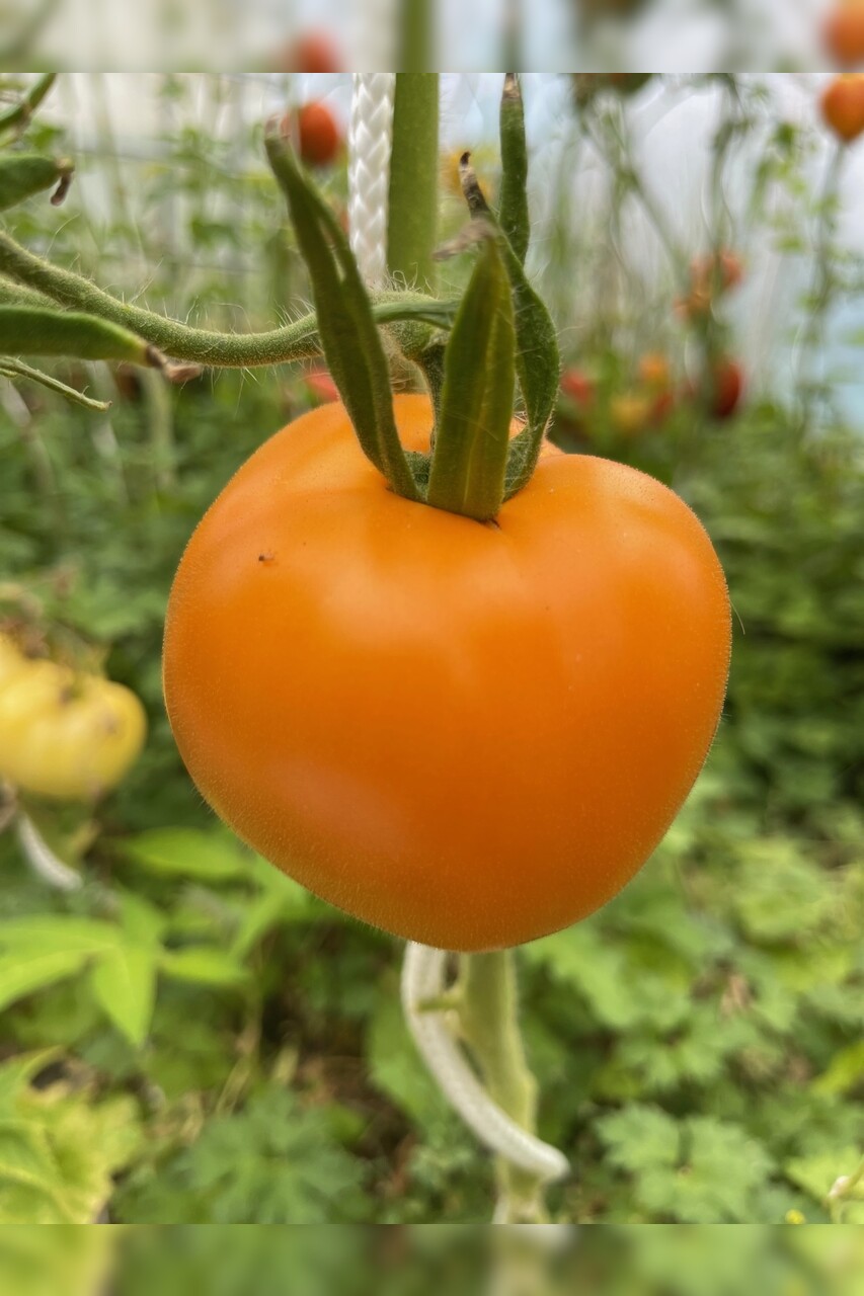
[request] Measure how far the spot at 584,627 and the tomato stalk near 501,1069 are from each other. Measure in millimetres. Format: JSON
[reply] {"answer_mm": 130}
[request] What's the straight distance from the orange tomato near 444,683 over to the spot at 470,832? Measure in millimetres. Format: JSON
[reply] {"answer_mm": 20}
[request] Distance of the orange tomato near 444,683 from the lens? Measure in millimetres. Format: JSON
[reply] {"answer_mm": 151}
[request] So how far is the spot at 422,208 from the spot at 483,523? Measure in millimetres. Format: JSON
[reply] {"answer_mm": 64}
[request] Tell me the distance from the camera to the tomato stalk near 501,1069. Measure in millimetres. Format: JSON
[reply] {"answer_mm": 250}
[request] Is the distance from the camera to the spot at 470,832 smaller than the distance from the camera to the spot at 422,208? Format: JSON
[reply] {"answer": true}
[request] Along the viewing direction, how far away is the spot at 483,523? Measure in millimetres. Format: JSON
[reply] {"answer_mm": 162}
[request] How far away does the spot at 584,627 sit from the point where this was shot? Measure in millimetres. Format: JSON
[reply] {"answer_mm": 156}
